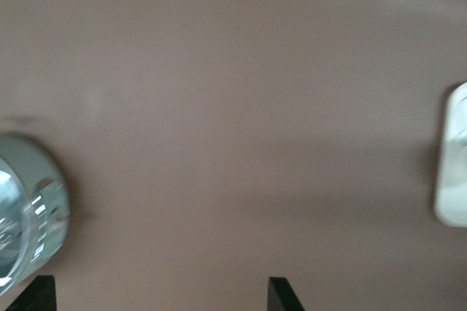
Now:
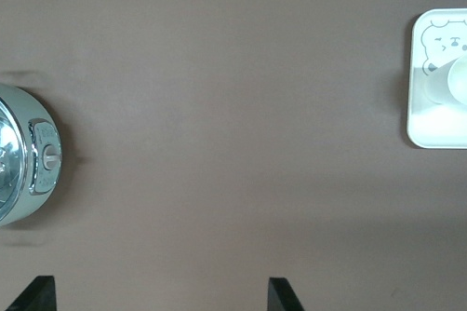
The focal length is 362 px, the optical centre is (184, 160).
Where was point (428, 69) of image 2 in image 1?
[460, 143]
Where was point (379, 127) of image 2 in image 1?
[405, 198]
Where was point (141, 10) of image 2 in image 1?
[160, 59]
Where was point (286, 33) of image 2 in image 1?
[314, 95]
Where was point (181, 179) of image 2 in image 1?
[194, 240]
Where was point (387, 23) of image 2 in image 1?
[422, 91]
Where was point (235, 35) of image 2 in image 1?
[260, 93]
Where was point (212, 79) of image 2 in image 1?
[233, 138]
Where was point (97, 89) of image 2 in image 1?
[107, 141]
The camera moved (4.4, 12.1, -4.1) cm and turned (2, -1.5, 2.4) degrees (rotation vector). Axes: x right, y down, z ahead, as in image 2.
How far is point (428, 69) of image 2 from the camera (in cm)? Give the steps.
Same point in image 1: (460, 143)
Lens distortion: small
With the camera's turn undone = (460, 143) rotated by (-2, 1.5, -2.4) degrees = (474, 143)
Disparity in y = 143 - 69 = 74 px
Pixels from centre = 143 - 160 = -17 px
Depth = (focal length * move down - pixels from centre * move ahead) / disparity = (362 * 12.1 - (-17) * (-4.1)) / 74 = (4380.2 - 69.7) / 74 = 4310.5 / 74 = 58.2 cm
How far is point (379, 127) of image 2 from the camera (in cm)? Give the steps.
Same point in image 1: (405, 198)
Lens distortion: small
With the camera's turn undone = (405, 198) rotated by (-2, 1.5, -2.4) degrees = (421, 202)
Disparity in y = 202 - 127 = 75 px
Pixels from centre = 202 - 160 = 42 px
Depth = (focal length * move down - pixels from centre * move ahead) / disparity = (362 * 12.1 - 42 * (-4.1)) / 75 = (4380.2 - (-172.2)) / 75 = 4552.4 / 75 = 60.7 cm
